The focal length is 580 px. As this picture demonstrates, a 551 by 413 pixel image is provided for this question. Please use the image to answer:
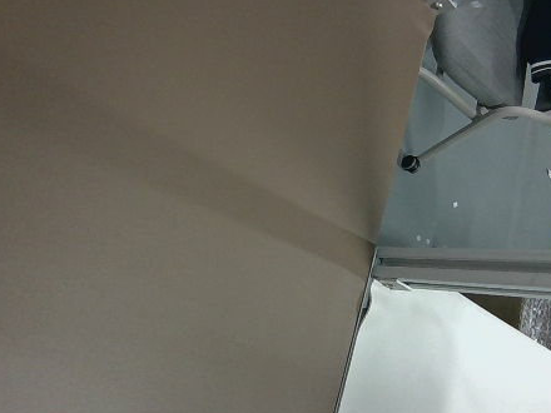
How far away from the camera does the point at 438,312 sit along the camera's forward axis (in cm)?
57.8

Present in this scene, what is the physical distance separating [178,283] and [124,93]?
127 millimetres

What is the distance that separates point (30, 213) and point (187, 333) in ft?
0.41

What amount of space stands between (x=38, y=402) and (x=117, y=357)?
48 mm

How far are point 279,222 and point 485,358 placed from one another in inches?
13.15

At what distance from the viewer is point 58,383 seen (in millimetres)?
334

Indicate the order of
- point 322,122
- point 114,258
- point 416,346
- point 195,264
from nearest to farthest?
point 114,258, point 195,264, point 322,122, point 416,346

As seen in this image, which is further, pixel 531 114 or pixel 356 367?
pixel 531 114

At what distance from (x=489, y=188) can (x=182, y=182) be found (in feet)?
6.49

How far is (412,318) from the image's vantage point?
55.0cm

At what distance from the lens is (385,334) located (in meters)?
0.52

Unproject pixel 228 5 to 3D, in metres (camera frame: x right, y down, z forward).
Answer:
(-0.034, -0.147, 0.424)

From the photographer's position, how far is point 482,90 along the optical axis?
1407 millimetres

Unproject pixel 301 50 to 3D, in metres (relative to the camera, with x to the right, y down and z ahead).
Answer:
(0.021, -0.127, 0.468)

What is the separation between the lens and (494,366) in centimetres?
64.3

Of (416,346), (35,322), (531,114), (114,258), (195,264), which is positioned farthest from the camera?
(531,114)

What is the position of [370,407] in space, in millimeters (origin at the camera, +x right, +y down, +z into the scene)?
(83, 175, 505)

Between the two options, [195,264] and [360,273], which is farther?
[360,273]

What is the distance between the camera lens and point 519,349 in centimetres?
68.2

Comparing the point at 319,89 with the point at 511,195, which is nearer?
the point at 319,89

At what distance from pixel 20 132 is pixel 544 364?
66.8 cm

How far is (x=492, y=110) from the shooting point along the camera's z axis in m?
1.46

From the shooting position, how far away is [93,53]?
0.36 metres
